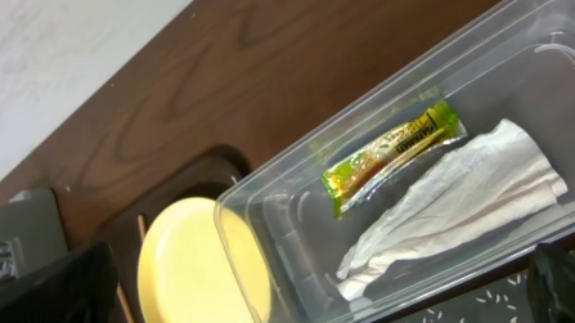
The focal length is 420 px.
Operator: Which way and how far, horizontally and vertically, to line the fingers up with the yellow plate near (193, 305)? Measure in centimetres. Number only. Use signs: + is right and up.
Robot: [-14.2, -31.2]
Operator: What is the forward (approach-axis) distance from the jaw tips to the yellow plate near (193, 305)? Measure in centimetres. Number only.
Robot: 27.2
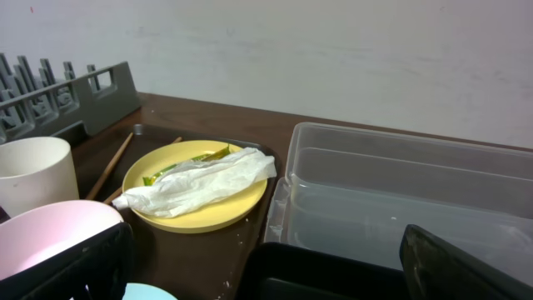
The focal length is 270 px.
Operator: What is the forward (approach-axis) distance from the jaw tips to the yellow plate near (222, 212)? Measure in centimetres. Number only.
Robot: 19.4
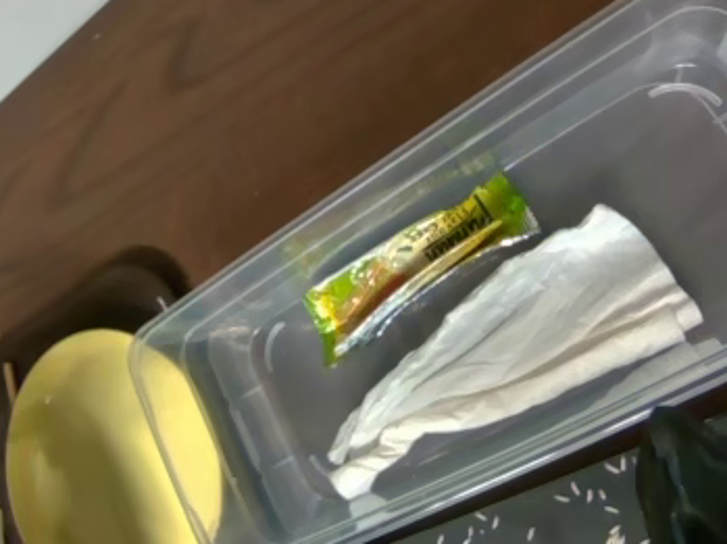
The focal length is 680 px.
Operator: What is the forward (approach-axis) distance from the jaw tips to the yellow plate near (101, 520)? Measure in centimetres. Number only.
Robot: 26.7
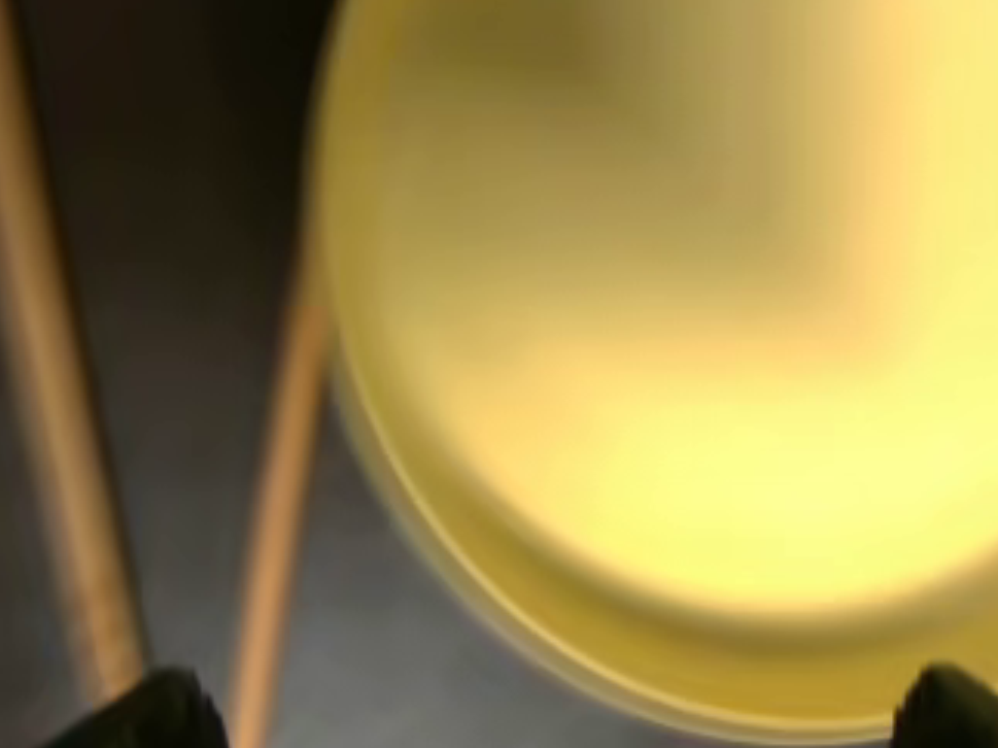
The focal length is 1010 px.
Operator: What is the forward (approach-axis) distance from the jaw tips to the yellow plate near (817, 149)? Measure in centimetres. Number only.
Robot: 12.0
